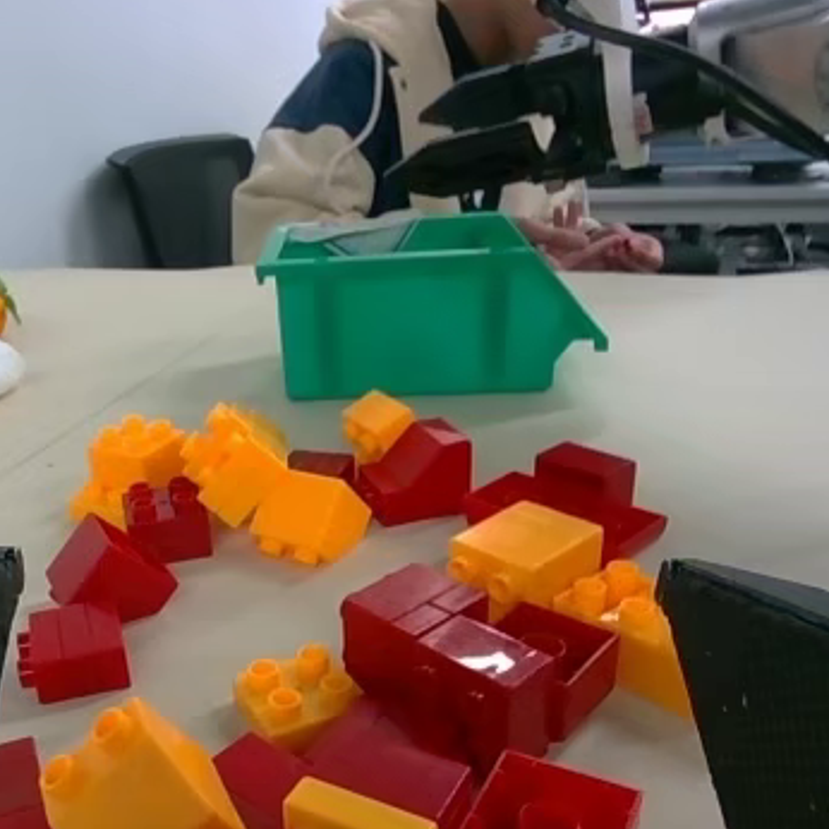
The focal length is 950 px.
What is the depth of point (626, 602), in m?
0.272
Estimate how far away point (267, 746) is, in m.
0.233
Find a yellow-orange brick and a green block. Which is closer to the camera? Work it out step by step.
Yellow-orange brick: pixel (135, 801), depth ~ 20.2 cm
Green block: pixel (463, 327), depth ~ 48.4 cm
Depths: 20.2 < 48.4
Closer to the camera: yellow-orange brick
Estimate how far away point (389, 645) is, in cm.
25.6
